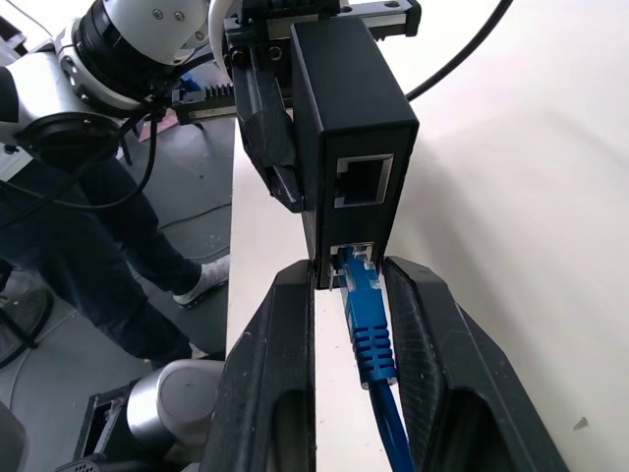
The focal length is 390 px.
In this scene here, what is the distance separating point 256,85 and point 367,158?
2.29 inches

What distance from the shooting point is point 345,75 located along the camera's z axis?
0.278 feet

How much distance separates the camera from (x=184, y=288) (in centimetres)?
113.0

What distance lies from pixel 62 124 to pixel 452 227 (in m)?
0.25

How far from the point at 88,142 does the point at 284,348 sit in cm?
25.8

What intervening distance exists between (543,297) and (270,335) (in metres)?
0.17

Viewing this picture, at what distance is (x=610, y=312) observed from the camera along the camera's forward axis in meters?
0.17

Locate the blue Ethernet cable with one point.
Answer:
[367, 324]

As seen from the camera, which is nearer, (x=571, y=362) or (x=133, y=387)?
(x=571, y=362)

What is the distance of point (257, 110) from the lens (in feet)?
0.37

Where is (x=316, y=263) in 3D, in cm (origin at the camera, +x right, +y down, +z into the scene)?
(0.2, 0.7, 10.4)

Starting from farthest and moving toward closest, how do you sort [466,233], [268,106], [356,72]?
[466,233] → [268,106] → [356,72]

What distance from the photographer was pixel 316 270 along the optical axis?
0.11 meters

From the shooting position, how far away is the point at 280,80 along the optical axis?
131 mm

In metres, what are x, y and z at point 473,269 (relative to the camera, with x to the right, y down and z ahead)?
(0.091, 0.019, 0.214)

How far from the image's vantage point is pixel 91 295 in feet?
2.59

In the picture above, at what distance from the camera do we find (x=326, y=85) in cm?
8.3

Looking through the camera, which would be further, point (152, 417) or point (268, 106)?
point (152, 417)
